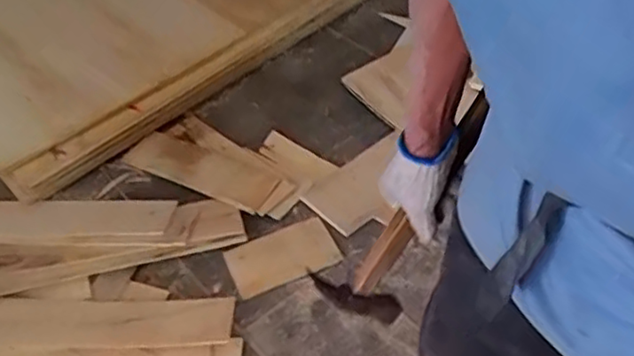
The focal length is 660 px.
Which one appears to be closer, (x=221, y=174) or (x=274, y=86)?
(x=221, y=174)

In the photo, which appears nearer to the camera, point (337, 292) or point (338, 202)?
point (337, 292)

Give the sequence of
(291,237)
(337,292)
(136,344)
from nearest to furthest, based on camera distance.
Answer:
(337,292)
(136,344)
(291,237)

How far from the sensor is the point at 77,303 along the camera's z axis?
4.818 feet

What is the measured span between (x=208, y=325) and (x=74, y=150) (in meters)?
0.604

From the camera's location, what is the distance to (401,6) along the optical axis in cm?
207.3

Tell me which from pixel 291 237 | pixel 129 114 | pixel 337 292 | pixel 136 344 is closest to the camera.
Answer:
pixel 337 292

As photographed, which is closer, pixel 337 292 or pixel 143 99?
pixel 337 292

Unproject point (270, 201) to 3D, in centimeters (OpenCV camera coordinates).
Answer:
(-11.9, 5.9, 167.0)

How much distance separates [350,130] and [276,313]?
0.597m

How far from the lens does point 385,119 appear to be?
73.17 inches

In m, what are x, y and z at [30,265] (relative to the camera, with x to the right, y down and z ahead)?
(-0.677, 0.207, 1.545)

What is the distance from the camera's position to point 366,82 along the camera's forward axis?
192.9cm

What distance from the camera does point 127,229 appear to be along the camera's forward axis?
5.263ft

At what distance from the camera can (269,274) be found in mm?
1543

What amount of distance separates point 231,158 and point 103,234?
387 millimetres

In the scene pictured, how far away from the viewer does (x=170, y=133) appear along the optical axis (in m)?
1.877

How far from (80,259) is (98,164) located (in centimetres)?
31.5

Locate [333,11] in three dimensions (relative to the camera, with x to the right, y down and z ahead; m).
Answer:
(0.053, -0.521, 2.070)

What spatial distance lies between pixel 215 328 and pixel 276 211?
351 millimetres

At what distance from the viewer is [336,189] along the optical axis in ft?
5.597

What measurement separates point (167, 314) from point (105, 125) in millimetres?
565

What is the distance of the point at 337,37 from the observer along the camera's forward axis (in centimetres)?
202.0
